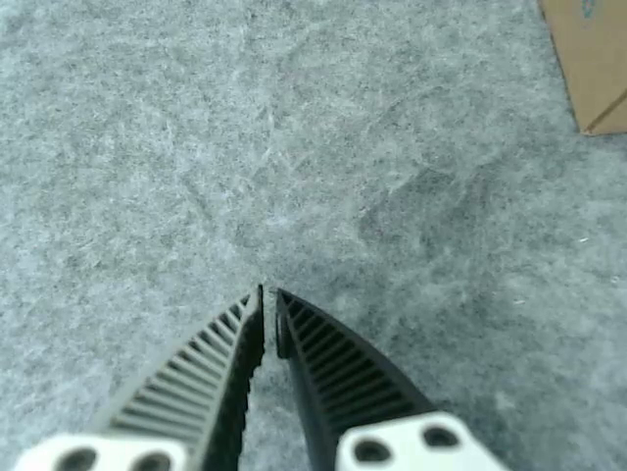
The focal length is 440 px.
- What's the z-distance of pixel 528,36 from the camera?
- around 180 millimeters
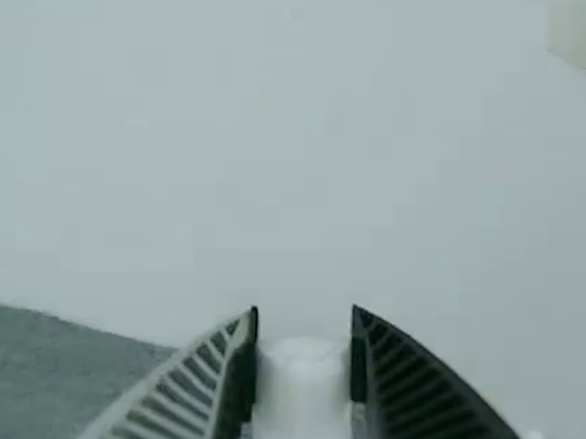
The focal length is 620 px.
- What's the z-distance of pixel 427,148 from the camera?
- around 484 millimeters
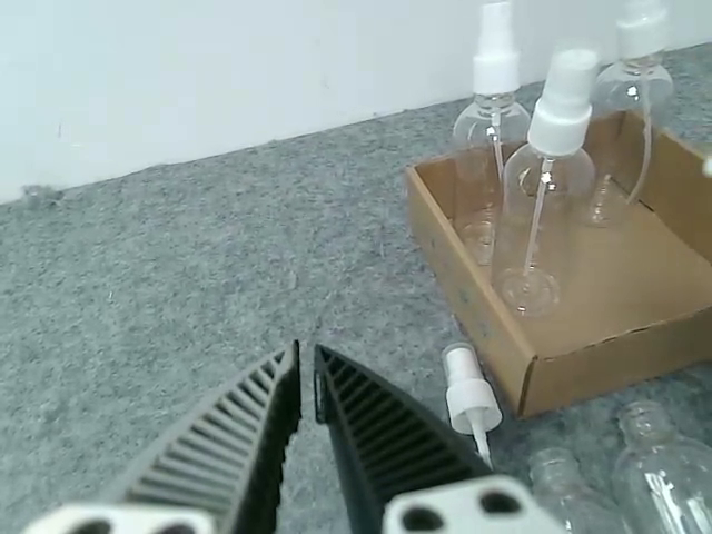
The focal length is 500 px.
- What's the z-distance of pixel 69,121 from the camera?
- around 424 millimeters
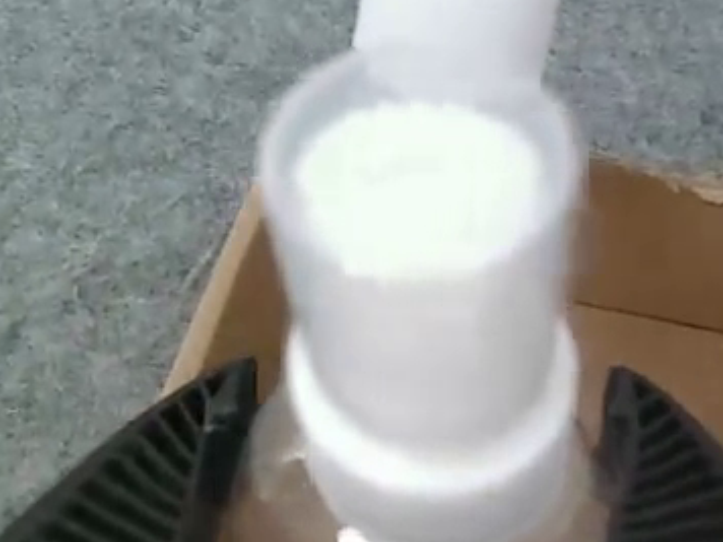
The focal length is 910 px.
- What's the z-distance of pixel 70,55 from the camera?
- around 291 millimeters
